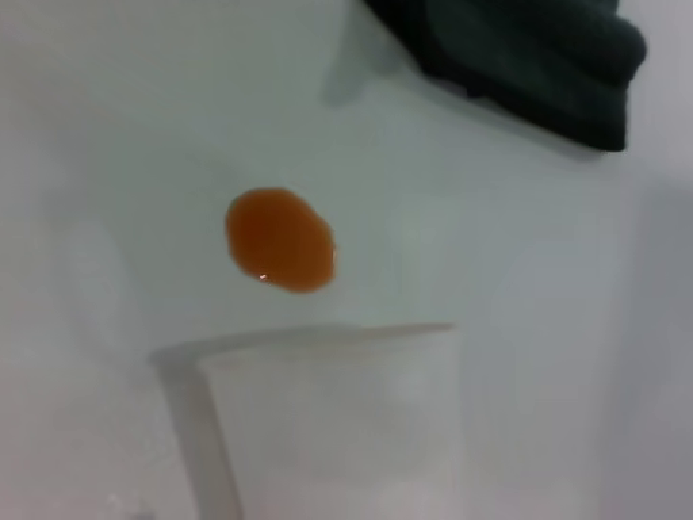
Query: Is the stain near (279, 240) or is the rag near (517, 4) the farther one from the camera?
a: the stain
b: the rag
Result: b
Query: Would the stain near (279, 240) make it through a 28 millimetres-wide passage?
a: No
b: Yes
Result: a
